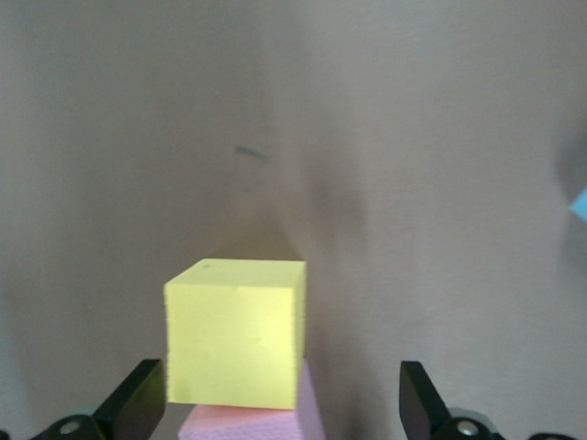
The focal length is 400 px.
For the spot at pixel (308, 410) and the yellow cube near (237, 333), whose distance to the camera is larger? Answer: the spot at pixel (308, 410)
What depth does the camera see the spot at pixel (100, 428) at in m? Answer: about 0.109 metres
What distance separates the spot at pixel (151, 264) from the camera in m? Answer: about 0.250 metres
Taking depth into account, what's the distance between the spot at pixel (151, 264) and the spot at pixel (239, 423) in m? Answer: about 0.113 metres
